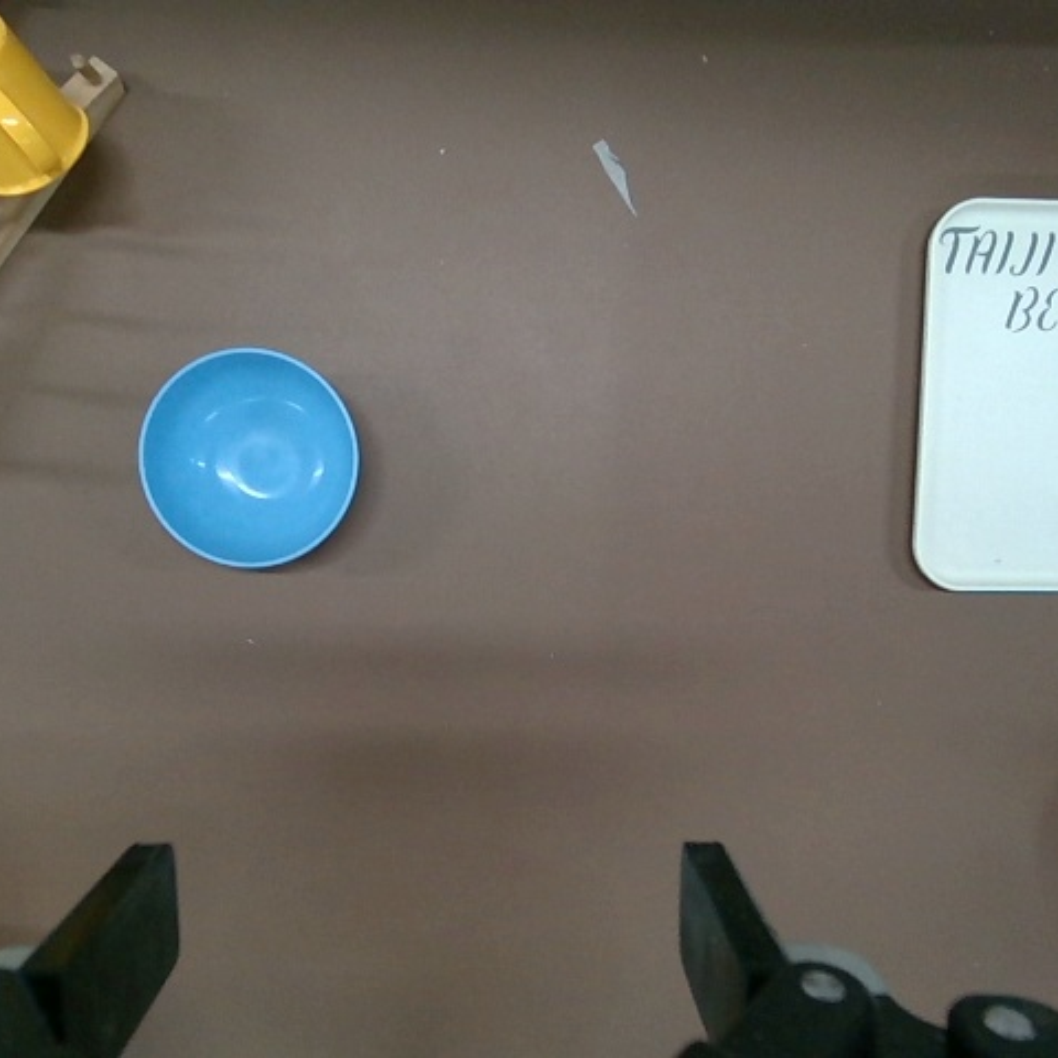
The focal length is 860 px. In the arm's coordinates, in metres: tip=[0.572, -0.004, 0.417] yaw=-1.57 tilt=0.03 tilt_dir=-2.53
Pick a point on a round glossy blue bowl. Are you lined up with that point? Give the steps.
Round glossy blue bowl: pixel (250, 452)
Going straight down, the gripper lands at: (462, 563)
Error right in the picture ≈ -0.138 m
Error up in the picture ≈ 0.077 m
Picture right, in the arm's axes = (cos(yaw), sin(yaw)) = (cos(-1.57), sin(-1.57)) = (0.001, -1.000)
Picture up, in the arm's axes = (-sin(yaw), cos(yaw)) = (1.000, 0.001)
Move = error right · picture right + error up · picture up = -0.138 · (0.001, -1.000) + 0.077 · (1.000, 0.001) = (0.077, 0.138) m
Target = tip + move = (0.572, -0.004) + (0.077, 0.138) = (0.649, 0.134) m
Length of the move = √(0.077² + 0.138²) = 0.158 m
Lined up (within 0.02 m)? 0.158 ≥ 0.02, so no
